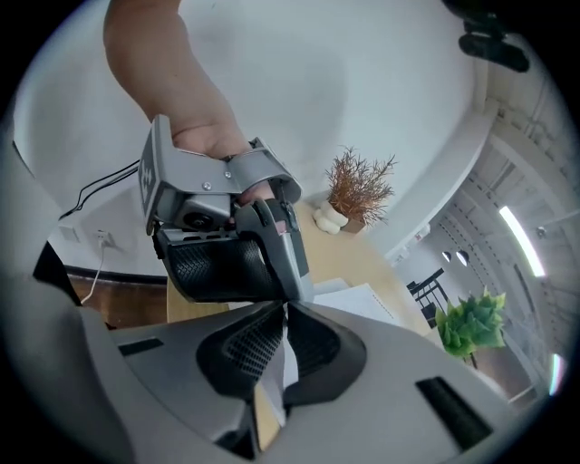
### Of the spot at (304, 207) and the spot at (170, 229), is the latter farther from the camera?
no

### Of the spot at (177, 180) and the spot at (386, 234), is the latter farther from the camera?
yes

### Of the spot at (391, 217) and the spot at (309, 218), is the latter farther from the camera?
no

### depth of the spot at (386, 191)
0.340 meters

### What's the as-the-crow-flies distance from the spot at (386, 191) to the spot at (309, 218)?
0.253 meters

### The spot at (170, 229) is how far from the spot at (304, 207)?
0.455 meters

